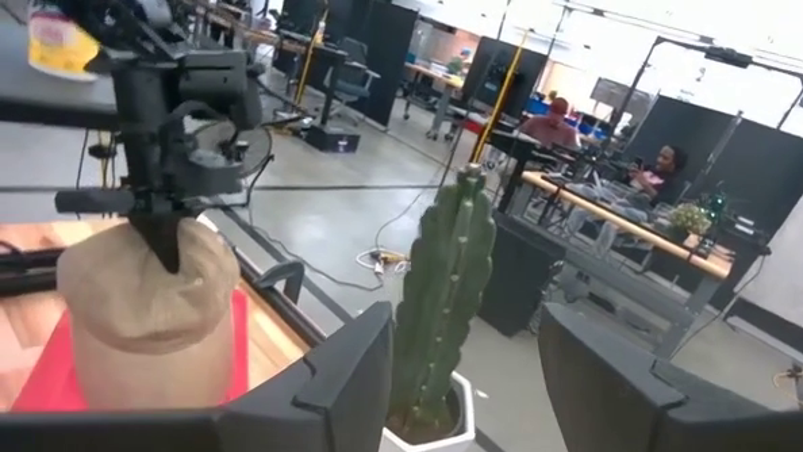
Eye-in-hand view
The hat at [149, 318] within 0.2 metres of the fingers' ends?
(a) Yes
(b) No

b

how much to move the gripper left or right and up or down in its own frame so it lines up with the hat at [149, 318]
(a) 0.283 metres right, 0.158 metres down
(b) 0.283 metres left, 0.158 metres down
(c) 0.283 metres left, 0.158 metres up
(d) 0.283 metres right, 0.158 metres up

b

